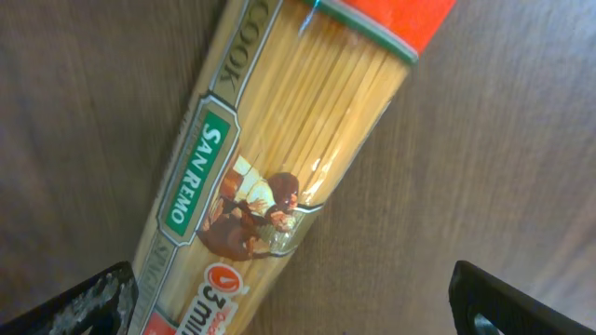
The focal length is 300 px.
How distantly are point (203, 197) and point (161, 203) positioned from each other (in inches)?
1.22

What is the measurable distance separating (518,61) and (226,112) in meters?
0.128

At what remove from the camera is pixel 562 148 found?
0.139 metres

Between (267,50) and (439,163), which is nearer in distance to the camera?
(267,50)

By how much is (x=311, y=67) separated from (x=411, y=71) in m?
0.055

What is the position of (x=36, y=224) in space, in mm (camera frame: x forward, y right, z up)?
(215, -186, -42)

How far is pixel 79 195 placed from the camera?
0.199 metres

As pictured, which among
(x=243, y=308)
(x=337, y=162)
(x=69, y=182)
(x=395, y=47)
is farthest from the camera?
(x=69, y=182)

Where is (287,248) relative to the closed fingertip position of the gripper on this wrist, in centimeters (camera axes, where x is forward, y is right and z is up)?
(5.6, -0.4, -0.6)

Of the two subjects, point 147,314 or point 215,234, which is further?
point 147,314

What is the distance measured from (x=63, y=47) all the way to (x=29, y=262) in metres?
0.172

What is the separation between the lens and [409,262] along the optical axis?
0.174 metres

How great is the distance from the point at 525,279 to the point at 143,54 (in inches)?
9.48

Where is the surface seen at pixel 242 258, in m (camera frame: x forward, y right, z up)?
(0.148, -0.026, -0.045)

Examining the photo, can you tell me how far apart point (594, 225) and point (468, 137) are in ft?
0.257

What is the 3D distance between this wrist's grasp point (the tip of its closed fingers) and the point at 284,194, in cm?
4.4

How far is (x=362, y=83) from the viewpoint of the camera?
0.118 m

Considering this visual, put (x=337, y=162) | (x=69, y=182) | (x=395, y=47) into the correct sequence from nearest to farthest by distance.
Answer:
(x=395, y=47) → (x=337, y=162) → (x=69, y=182)

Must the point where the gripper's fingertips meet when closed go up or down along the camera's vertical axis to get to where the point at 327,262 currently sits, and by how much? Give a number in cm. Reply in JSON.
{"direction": "down", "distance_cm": 2.4}

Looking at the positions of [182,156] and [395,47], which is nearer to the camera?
[395,47]

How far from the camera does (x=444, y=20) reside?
13.0cm

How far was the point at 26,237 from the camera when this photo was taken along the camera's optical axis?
22.2cm

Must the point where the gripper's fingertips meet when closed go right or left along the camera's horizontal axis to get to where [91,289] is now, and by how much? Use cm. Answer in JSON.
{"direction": "left", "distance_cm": 4.9}

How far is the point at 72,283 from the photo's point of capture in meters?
0.230

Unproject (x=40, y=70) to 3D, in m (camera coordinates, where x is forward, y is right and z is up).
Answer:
(0.173, -0.147, 0.056)

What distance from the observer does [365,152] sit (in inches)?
6.16

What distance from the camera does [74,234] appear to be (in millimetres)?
212
